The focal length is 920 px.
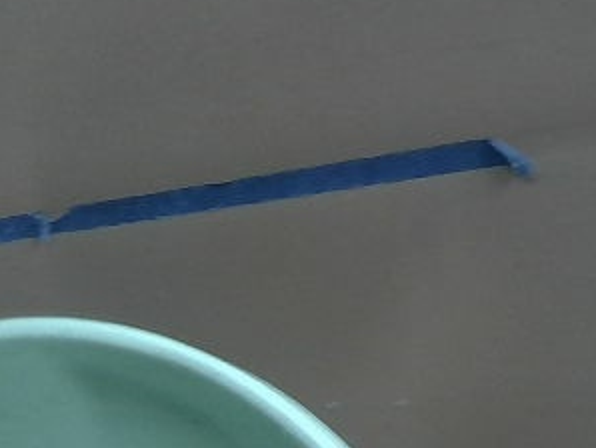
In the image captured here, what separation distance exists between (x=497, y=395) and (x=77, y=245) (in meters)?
0.170

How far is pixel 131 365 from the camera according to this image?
186 mm

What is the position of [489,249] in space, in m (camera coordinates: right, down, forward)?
(0.064, 0.008, 0.304)

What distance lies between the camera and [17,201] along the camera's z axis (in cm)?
37.6

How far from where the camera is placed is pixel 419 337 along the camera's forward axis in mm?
315

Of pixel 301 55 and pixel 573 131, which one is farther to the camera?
pixel 301 55

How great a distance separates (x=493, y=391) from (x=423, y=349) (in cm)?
2.7

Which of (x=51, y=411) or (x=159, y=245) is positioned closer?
(x=51, y=411)

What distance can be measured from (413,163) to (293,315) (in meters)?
0.070

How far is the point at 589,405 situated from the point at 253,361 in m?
0.120

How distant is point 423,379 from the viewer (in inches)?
12.38

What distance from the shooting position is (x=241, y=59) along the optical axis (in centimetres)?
33.7

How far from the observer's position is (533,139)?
11.72 inches

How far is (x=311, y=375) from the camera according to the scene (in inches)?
13.00

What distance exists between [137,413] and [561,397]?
6.29 inches

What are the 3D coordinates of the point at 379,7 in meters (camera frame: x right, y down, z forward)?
(0.028, -0.075, 0.317)

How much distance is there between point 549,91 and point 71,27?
0.185m

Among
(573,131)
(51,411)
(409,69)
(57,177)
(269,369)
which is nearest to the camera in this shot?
(51,411)

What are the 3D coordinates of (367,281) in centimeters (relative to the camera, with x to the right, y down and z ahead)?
(2.4, 2.0, 32.1)

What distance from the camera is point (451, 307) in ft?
1.017

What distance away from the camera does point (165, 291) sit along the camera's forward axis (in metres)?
0.351

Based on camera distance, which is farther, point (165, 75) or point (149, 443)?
point (165, 75)

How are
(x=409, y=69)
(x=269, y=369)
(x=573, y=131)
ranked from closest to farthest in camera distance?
(x=573, y=131) → (x=409, y=69) → (x=269, y=369)
